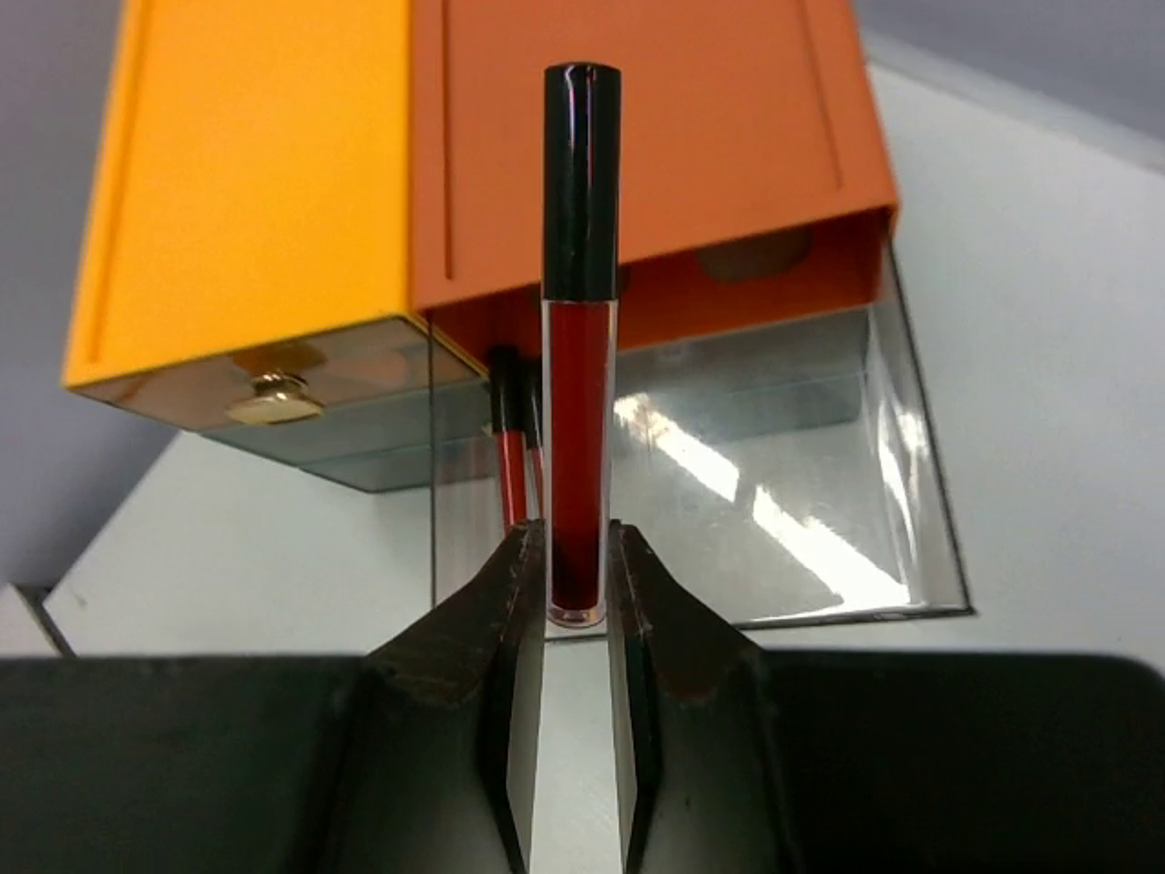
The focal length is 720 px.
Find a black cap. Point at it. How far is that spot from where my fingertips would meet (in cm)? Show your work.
Where the fingertips would meet: at (576, 535), depth ~ 14.9 cm
Black cap: at (585, 91), depth ~ 10.1 cm
Ahead = object depth - fingertip depth = 10.1 - 14.9 = -4.8 cm
Right of the fingertips ~ 0.1 cm
Down from the fingertips ~ -6.9 cm
Straight-line distance = sqrt(ahead**2 + right**2 + down**2) = sqrt((-4.8)**2 + 0.1**2 + (-6.9)**2) = 8.4 cm
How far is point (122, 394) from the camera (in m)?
0.300
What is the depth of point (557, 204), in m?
0.109
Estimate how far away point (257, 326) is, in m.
0.269
